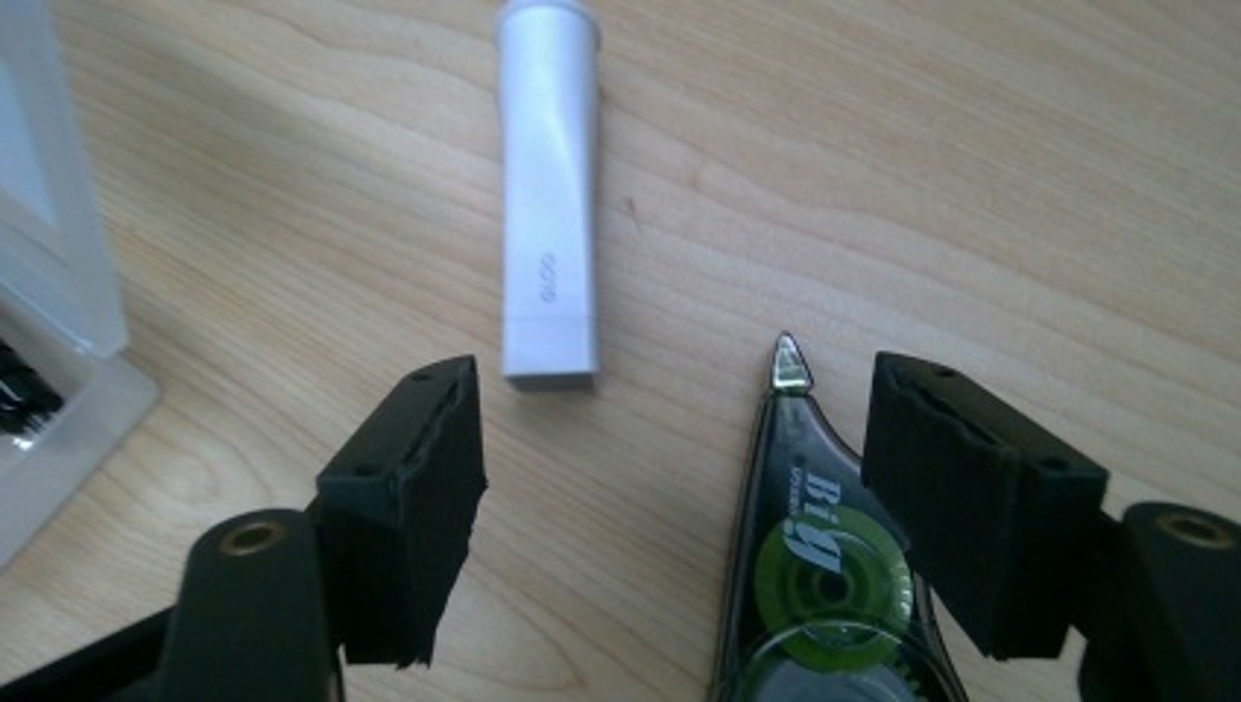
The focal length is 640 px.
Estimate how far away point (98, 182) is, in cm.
15.9
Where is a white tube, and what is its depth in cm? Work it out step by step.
Position in the image: (537, 42)
Edges: (504, 194), (592, 194)
Apparent span = 592 - 504 = 88 px
Physical span ≈ 1.9 cm
Distance from the camera = focal length × physical span / apparent span = 640 × 1.9 / 88 = 13.8 cm
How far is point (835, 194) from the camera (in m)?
0.16
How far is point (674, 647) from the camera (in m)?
0.13
